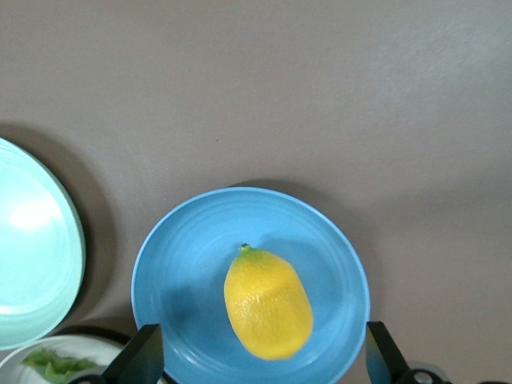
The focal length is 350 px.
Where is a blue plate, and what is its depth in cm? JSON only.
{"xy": [187, 254], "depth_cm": 28.2}
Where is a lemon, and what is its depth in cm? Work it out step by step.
Position in the image: (268, 307)
Opposite edges: (247, 244), (285, 358)
Apparent size = √((285 − 247)² + (358 − 244)²) = 120 px
Actual size ≈ 8.6 cm
Distance from the camera = focal length × actual size ÷ apparent size = 350 × 8.6 ÷ 120 = 25.1 cm
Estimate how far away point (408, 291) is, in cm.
28.8
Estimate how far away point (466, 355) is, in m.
0.294
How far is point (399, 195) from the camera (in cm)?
27.4
